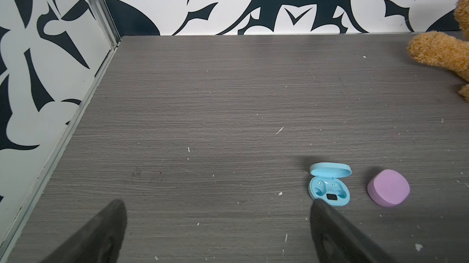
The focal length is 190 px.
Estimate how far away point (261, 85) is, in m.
0.473
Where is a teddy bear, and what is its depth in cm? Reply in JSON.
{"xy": [435, 48], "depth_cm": 45.2}
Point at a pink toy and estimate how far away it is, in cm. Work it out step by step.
Location: (387, 186)
Opposite edges: (375, 202), (402, 175)
Size in pixels = √((402 − 375)² + (202 − 175)²) = 38 px
Real size ≈ 6.0 cm
Depth = focal length × real size / size in pixels = 190 × 6.0 / 38 = 30.0 cm
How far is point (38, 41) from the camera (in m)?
0.391
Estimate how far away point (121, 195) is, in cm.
31.7
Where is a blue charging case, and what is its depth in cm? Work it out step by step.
Location: (328, 189)
Opposite edges: (309, 182), (345, 185)
Size in pixels = √((345 − 309)² + (185 − 182)²) = 36 px
Real size ≈ 5.6 cm
Depth = focal length × real size / size in pixels = 190 × 5.6 / 36 = 29.6 cm
